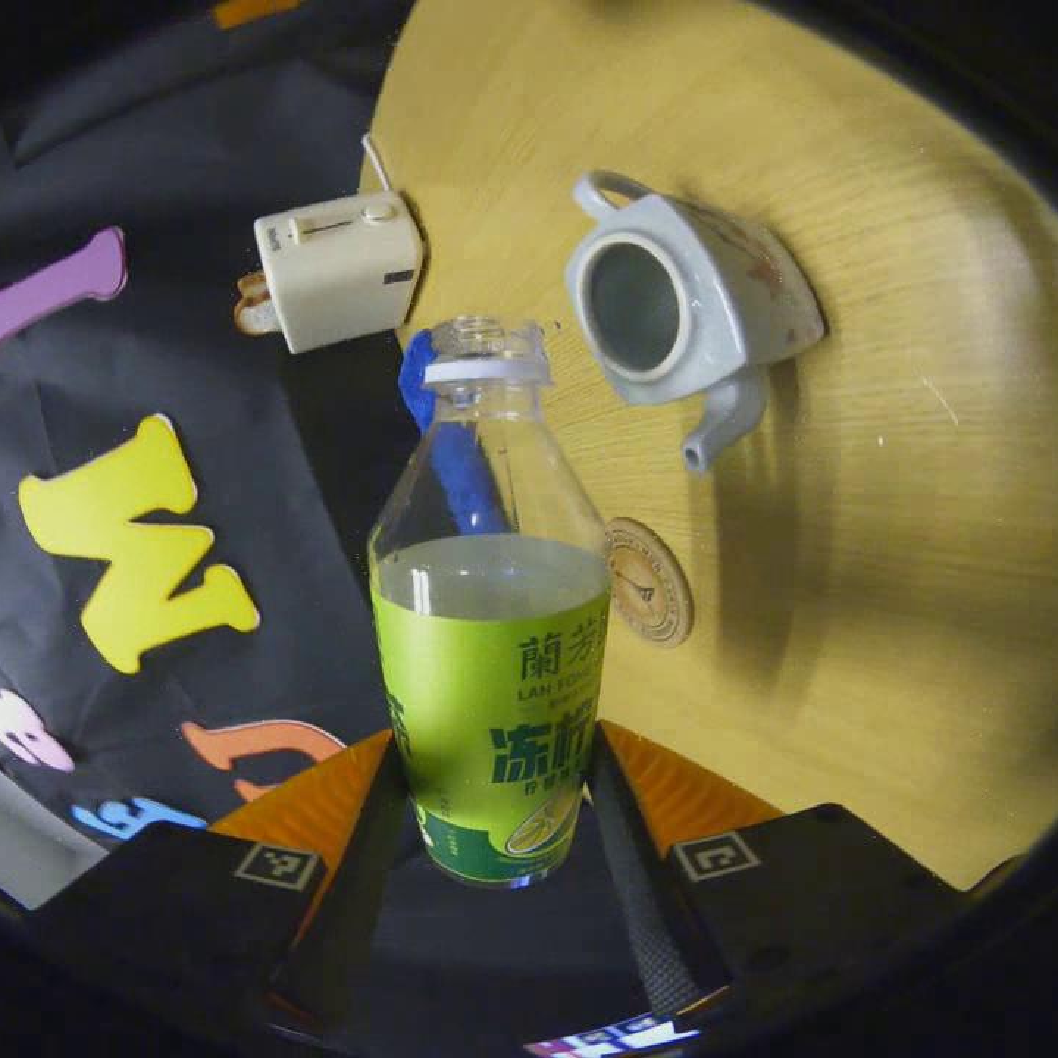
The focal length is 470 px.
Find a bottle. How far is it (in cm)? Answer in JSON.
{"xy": [491, 582], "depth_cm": 9.3}
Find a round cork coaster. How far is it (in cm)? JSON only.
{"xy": [647, 575], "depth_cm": 29.1}
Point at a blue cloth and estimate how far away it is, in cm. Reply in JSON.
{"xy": [459, 460], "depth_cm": 10.0}
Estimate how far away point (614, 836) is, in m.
0.089
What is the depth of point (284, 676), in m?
0.578
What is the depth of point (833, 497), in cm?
14.8
